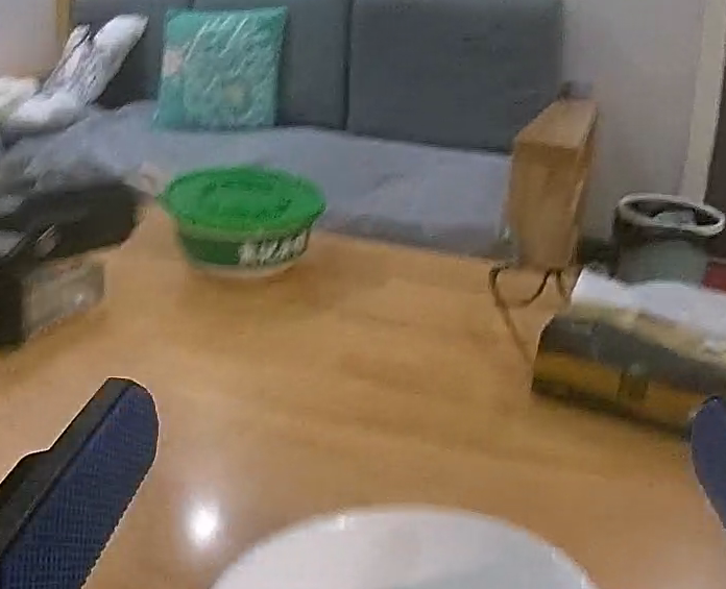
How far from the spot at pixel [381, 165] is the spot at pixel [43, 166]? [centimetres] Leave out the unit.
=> 85.7
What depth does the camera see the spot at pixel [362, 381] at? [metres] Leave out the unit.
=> 0.506
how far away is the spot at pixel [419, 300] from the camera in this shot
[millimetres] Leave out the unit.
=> 641
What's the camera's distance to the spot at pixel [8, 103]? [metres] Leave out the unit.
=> 1.680
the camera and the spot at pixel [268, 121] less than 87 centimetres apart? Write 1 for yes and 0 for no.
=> 0
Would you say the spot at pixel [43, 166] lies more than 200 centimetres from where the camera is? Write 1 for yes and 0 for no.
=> 0
